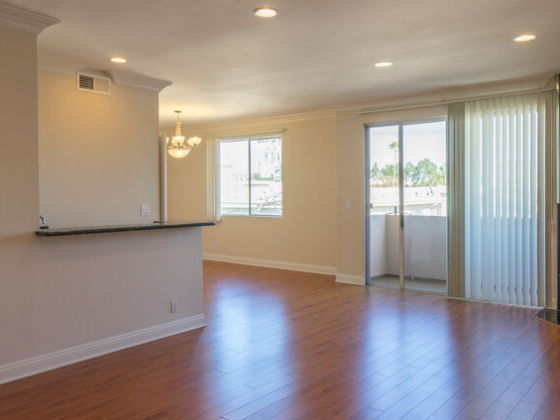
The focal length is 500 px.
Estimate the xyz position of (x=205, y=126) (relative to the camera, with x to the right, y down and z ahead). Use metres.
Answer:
(-1.42, -1.61, 9.29)

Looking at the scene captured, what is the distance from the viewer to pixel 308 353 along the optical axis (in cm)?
416

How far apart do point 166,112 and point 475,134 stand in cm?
460

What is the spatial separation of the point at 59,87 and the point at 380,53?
312 centimetres

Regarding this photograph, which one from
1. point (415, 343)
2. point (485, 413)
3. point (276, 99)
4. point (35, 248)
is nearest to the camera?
point (485, 413)

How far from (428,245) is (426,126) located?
5.21ft

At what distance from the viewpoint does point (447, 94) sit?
6.10 meters

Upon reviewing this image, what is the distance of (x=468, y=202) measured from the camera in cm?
604

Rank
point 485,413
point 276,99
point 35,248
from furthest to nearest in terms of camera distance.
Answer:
point 276,99
point 35,248
point 485,413

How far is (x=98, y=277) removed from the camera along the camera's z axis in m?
4.05

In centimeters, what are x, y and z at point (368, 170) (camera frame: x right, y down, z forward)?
(123, -56, 696)

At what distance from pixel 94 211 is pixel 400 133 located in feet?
13.2

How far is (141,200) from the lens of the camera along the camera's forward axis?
5.55 m

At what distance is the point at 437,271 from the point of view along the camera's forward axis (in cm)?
675

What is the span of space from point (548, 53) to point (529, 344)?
2611 millimetres

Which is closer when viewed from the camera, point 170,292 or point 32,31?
point 32,31

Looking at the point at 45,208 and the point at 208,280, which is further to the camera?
the point at 208,280

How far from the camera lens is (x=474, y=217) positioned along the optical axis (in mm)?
6034

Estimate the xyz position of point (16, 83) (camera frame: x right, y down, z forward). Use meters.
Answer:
(-1.90, -0.92, 3.49)

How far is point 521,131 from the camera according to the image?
18.5 ft

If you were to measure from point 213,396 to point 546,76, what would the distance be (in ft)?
15.6

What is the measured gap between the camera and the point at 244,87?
5917 millimetres

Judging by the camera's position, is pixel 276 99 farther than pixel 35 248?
Yes
